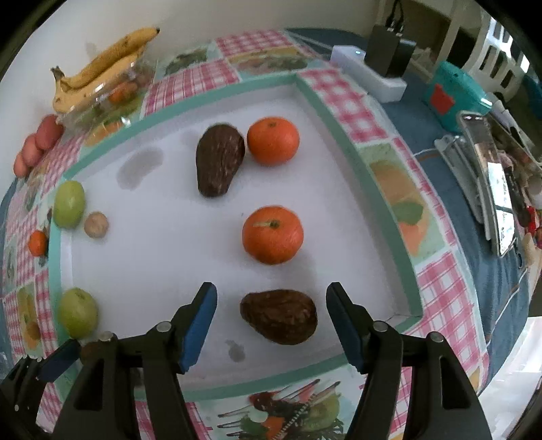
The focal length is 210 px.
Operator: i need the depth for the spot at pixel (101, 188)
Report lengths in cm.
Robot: 16.5
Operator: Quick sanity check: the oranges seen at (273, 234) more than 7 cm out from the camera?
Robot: yes
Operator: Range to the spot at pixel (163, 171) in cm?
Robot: 16.4
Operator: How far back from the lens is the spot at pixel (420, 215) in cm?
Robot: 14.6
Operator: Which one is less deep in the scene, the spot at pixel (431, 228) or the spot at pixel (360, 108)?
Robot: spot at pixel (431, 228)
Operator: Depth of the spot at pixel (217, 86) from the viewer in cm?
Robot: 19.3
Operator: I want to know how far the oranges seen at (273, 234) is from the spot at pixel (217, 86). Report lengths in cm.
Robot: 20.0
